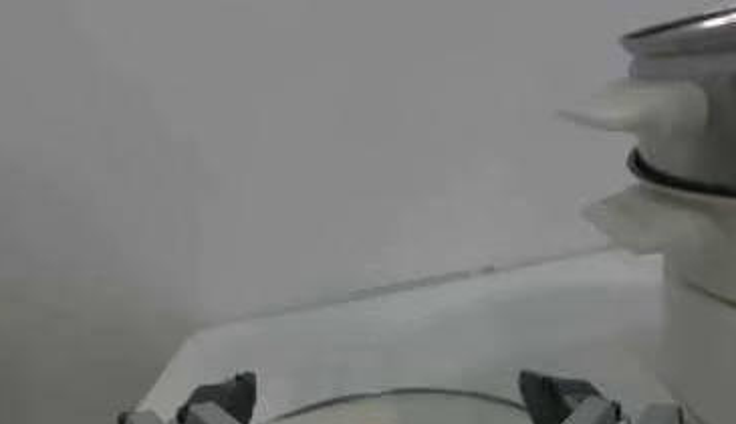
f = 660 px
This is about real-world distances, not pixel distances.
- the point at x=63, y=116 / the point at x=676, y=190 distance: 59.2 cm
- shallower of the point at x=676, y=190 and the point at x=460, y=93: the point at x=676, y=190
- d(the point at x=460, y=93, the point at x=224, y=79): 23.6 cm
